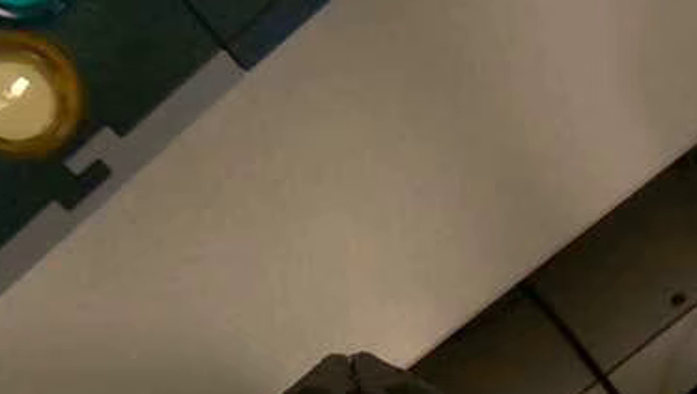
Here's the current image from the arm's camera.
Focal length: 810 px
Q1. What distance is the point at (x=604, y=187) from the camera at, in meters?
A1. I'd say 0.378 m.

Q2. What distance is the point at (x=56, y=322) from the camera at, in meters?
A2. I'd say 0.319 m.

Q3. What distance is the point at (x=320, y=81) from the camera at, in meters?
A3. I'd say 0.323 m.

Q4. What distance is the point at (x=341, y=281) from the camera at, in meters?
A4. I'd say 0.351 m.

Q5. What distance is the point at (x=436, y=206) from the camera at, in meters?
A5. I'd say 0.354 m.

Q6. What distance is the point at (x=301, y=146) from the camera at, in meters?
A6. I'd say 0.328 m.

